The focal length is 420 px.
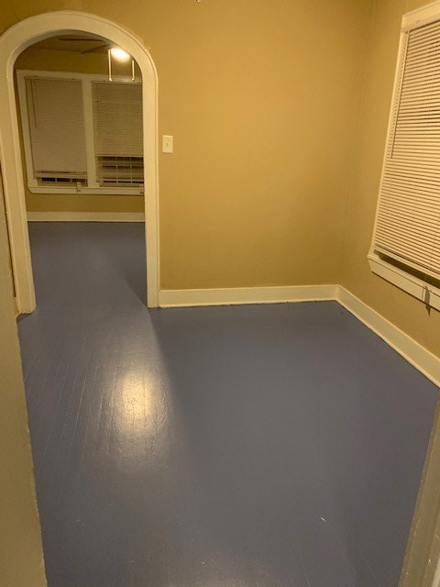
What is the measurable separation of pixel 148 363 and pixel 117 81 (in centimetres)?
510

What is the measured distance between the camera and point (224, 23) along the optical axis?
296 centimetres

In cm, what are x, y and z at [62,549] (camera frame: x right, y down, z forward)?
(-53, 86, 142)

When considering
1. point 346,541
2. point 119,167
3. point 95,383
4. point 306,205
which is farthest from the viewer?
point 119,167

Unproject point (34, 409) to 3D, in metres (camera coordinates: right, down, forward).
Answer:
(-0.93, 0.58, 2.14)

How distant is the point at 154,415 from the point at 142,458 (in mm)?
312

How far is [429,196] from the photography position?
255 centimetres

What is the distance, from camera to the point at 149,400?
7.43 ft

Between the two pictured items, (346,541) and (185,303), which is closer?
(346,541)

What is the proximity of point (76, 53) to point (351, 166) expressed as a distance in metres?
4.64

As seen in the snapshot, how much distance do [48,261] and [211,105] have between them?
8.46ft

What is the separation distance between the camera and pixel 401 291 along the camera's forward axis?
292cm

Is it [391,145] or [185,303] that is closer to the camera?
[391,145]

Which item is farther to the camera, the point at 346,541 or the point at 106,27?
the point at 106,27

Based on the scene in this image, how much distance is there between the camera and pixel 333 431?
6.85ft

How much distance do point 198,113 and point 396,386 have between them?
231 centimetres

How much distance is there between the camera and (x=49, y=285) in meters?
3.94

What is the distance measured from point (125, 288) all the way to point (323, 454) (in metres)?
2.55

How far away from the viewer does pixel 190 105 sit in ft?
10.2

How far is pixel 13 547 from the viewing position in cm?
71

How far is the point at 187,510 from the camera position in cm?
160

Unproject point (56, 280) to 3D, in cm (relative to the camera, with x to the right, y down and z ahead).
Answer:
(-158, -13, 410)

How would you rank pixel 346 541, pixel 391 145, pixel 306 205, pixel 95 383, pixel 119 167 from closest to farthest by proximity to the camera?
pixel 346 541 → pixel 95 383 → pixel 391 145 → pixel 306 205 → pixel 119 167
